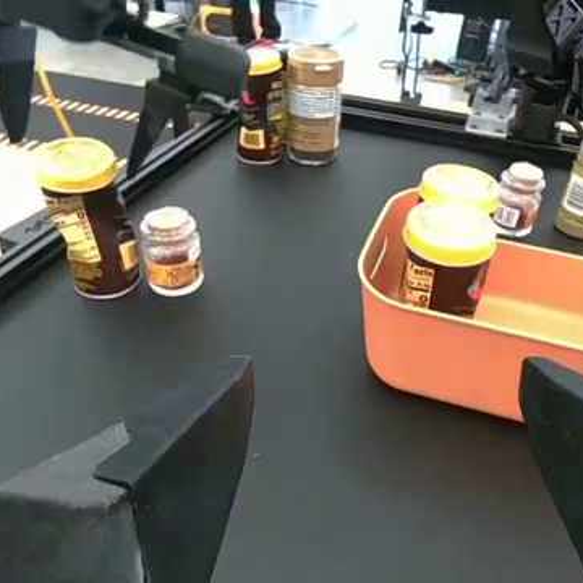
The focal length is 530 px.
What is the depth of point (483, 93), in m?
0.75
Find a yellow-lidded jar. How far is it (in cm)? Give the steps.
Pixel: (451, 229)
Edge pixels: (406, 246), (488, 265)
Span in the image = sqrt((488 - 406)^2 + (265 - 246)^2) = 84 px
Real span: about 4.4 cm
Distance = focal length * real span / span in the image = 530 * 4.4 / 84 = 27.8 cm
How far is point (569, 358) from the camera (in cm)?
26.1
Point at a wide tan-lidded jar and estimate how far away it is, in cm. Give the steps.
Pixel: (313, 63)
Edge pixels: (314, 47), (314, 164)
Span in the image = 164 - 47 = 117 px
Real span: about 11.8 cm
Distance = focal length * real span / span in the image = 530 * 11.8 / 117 = 53.5 cm
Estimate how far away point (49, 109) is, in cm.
291.6
